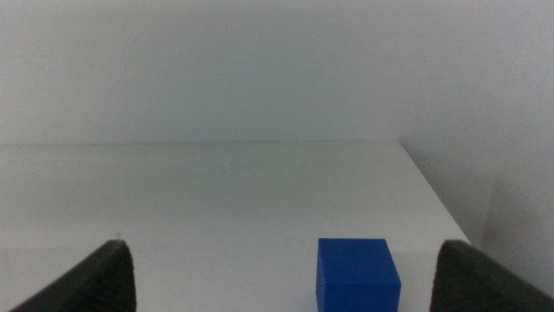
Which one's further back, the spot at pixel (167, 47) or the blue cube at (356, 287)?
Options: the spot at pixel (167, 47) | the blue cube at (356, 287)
the spot at pixel (167, 47)
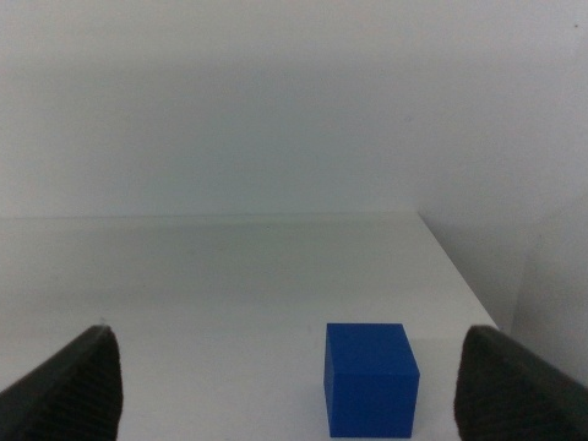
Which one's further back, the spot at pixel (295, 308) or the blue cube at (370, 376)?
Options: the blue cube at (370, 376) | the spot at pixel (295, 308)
the spot at pixel (295, 308)
